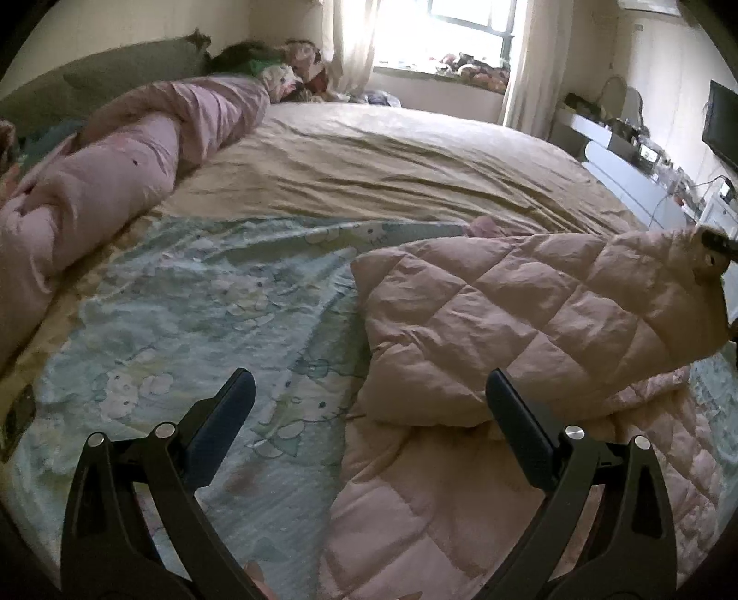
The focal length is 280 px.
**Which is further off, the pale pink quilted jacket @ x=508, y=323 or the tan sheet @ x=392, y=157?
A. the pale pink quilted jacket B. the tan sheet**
B

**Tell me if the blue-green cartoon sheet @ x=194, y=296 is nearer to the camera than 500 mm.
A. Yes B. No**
A

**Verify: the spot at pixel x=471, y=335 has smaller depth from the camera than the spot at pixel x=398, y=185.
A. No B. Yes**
B

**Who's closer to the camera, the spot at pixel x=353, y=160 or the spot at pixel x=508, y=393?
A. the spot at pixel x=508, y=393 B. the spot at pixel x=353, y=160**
A

